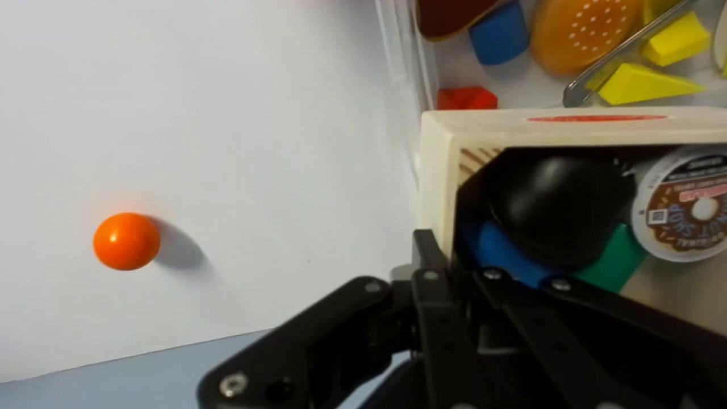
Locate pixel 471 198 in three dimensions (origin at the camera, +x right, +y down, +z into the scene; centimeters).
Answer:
(4.6, -0.3, 18.2)

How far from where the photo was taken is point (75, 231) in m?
0.390

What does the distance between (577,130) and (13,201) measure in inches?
17.33

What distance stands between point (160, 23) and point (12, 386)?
570mm

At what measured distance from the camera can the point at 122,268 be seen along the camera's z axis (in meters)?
0.363

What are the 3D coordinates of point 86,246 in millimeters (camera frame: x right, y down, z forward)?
(-271, 40, 405)

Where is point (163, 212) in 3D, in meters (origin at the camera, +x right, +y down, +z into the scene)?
(-0.186, 0.006, 0.381)

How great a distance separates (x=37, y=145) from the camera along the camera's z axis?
32.9 centimetres

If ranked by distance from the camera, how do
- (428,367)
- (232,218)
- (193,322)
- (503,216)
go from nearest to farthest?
(428,367) < (503,216) < (232,218) < (193,322)

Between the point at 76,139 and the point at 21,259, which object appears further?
the point at 21,259

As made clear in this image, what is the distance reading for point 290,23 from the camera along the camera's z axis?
0.278 metres

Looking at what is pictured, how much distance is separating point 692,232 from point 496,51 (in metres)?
0.170

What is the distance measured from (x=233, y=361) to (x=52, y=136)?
32.9 centimetres

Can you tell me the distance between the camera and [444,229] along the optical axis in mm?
149

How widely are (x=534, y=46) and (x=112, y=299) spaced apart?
18.89 inches

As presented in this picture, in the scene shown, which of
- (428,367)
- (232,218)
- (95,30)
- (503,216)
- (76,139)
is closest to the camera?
(428,367)

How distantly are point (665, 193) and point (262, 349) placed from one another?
0.502 ft

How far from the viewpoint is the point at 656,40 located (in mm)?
278

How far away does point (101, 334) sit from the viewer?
0.500 meters

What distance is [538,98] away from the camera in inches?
12.73

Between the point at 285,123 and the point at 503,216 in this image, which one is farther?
the point at 285,123

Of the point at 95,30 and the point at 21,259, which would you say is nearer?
the point at 95,30

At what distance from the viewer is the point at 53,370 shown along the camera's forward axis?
1.784ft
